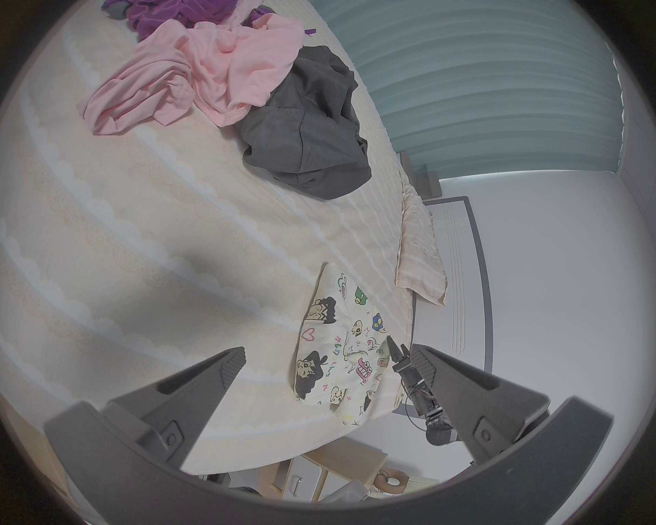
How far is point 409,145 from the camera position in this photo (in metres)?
1.25

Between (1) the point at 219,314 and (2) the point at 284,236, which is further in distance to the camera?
(2) the point at 284,236

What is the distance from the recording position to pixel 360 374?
1.062 feet

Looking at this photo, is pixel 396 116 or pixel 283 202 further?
pixel 396 116

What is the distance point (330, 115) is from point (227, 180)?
196 millimetres

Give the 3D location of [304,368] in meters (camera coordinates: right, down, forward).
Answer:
(-0.030, 0.137, 0.207)

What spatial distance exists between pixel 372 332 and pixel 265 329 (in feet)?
0.96

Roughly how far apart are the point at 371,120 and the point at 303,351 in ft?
3.02

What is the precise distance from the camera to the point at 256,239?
200 millimetres

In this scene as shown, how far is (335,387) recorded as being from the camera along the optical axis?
0.824 feet

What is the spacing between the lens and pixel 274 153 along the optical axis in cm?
16.9

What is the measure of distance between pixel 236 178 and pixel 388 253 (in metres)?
0.56

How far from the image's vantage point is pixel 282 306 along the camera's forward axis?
22.7 cm

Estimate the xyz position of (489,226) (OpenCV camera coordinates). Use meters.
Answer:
(1.097, -0.247, 0.922)

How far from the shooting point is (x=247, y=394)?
0.551ft

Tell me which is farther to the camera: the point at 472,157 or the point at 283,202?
the point at 472,157

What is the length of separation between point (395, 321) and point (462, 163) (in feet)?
5.01

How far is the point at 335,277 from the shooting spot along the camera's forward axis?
10.91 inches

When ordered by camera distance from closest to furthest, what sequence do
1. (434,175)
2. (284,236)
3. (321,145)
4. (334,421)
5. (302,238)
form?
(321,145), (284,236), (302,238), (334,421), (434,175)

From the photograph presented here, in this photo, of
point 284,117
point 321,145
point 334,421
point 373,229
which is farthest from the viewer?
point 373,229

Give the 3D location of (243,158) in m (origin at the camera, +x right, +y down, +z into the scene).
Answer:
(-0.103, -0.127, 0.183)

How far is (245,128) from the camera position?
0.483 feet

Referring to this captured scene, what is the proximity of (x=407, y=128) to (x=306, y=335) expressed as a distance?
1577 millimetres
